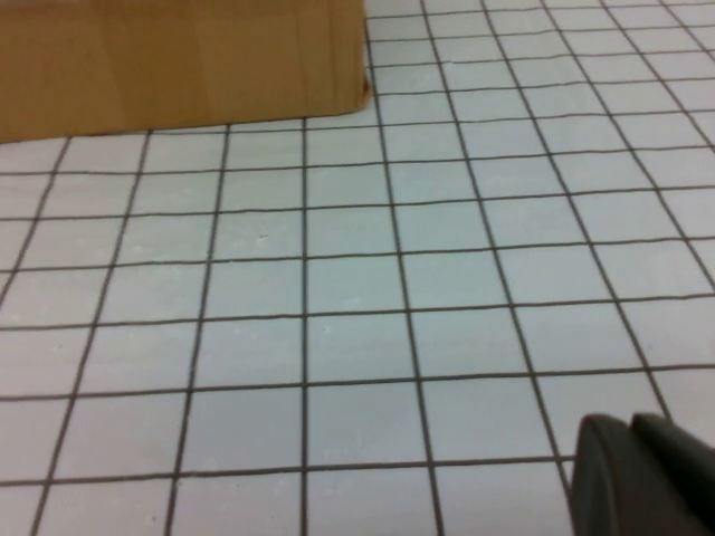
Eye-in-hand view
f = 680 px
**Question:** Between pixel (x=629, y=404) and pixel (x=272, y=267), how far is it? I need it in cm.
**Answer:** Looks like 17.7 cm.

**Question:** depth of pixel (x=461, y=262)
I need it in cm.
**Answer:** Somewhere near 34.2 cm.

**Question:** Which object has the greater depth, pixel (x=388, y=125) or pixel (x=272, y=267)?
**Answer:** I'd go with pixel (x=388, y=125).

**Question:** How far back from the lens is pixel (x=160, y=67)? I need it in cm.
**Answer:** 39.9 cm or so.

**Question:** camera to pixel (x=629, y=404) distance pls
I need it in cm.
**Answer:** Pixel (x=629, y=404) sits about 28.2 cm away.

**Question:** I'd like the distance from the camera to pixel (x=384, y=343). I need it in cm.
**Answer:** Around 30.6 cm.

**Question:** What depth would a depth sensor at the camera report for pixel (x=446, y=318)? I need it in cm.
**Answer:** 31.6 cm or so.

